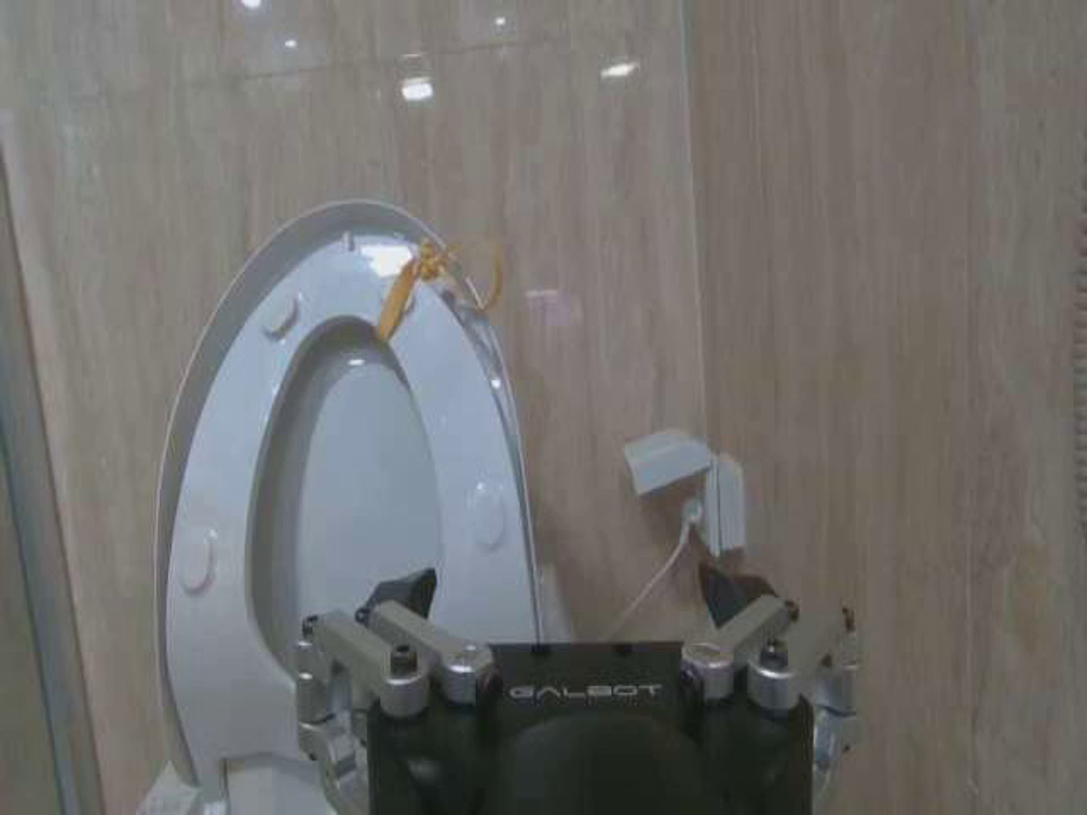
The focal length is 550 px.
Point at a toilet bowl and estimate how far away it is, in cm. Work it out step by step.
Position in the image: (337, 462)
Endpoints: (158, 516), (526, 496)
Size in pixels = sqrt((526 - 158)**2 + (516 - 496)**2) = 369 px
Physical size ~ 38.5 cm
Distance from the camera = focal length * physical size / size in pixels = 550 * 38.5 / 369 = 57.4 cm
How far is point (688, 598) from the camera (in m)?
0.88
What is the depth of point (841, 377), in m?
0.54
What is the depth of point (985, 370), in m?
0.37
